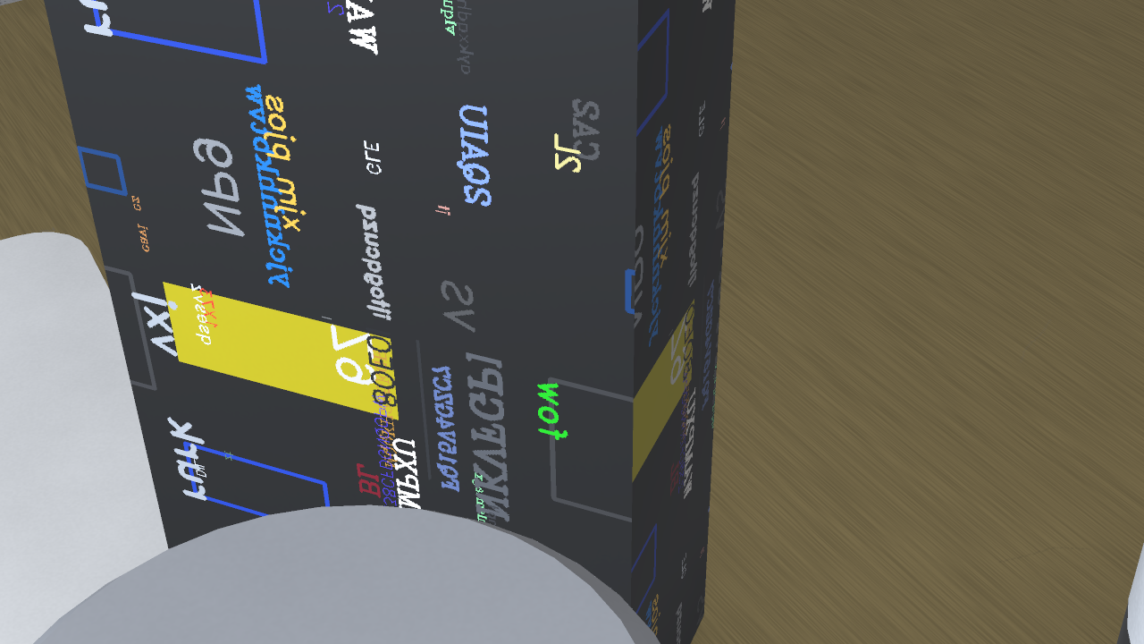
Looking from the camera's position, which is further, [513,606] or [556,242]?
[556,242]

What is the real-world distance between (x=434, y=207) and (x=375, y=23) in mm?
28

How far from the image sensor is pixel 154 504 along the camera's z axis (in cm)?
34.2

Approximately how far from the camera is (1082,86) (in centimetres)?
48.7

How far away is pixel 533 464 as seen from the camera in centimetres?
24.8

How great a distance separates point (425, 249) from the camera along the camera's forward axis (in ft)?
0.760

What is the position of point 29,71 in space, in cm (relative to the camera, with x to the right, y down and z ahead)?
(-17.1, -7.9, 50.4)

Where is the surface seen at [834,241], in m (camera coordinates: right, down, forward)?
(0.069, -0.021, 0.420)

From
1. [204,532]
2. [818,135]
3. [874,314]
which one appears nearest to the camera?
[204,532]

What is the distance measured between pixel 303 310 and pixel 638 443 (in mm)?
56

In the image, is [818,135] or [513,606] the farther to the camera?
[818,135]

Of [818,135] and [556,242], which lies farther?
[818,135]

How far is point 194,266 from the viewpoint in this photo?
0.829 feet

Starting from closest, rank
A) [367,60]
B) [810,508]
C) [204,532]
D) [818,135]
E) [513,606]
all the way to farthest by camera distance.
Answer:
1. [513,606]
2. [367,60]
3. [204,532]
4. [810,508]
5. [818,135]

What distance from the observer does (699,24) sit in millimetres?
221

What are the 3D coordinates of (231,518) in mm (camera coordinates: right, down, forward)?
(-61, 35, 286)

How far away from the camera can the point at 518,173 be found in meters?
0.217

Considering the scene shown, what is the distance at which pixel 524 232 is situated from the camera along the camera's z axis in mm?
222

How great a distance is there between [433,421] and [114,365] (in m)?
0.157

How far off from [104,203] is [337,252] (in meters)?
0.042

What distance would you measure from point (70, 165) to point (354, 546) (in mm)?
314

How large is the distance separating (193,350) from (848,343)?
177 millimetres

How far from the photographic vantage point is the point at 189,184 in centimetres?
24.3
